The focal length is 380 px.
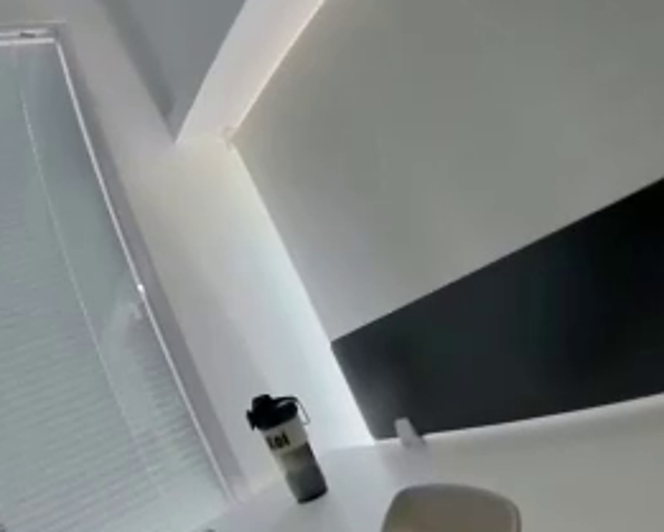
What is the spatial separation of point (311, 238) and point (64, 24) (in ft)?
3.85

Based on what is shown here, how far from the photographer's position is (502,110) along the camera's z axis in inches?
26.06

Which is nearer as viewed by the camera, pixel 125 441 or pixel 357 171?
pixel 125 441

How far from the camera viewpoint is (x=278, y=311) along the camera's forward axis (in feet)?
3.43

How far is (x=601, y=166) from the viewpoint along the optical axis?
0.57 meters

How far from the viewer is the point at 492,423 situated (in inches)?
22.19

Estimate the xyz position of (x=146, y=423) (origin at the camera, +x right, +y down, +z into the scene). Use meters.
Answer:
(-0.415, 0.344, 0.739)

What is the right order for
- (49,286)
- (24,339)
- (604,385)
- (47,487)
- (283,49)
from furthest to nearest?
(283,49) > (49,286) > (24,339) > (47,487) > (604,385)

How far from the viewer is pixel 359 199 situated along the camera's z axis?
0.90 m

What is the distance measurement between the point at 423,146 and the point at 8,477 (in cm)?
106.7

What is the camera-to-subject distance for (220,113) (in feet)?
3.62

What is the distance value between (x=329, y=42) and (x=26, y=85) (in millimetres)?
895

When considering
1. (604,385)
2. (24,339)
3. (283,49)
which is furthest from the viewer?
(283,49)

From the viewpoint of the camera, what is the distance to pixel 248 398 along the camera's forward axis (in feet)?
2.91

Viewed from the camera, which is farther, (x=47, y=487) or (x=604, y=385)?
(x=47, y=487)

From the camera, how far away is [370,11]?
31.23 inches

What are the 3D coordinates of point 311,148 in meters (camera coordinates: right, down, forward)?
(-0.047, -0.295, 0.977)

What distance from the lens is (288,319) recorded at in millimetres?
1056

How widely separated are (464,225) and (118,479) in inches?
34.78

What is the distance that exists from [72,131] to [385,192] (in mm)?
889

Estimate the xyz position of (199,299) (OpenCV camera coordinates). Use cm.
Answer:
(-33.4, 7.7, 93.2)

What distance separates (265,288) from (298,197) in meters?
0.26

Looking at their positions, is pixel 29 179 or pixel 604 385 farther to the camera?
pixel 29 179
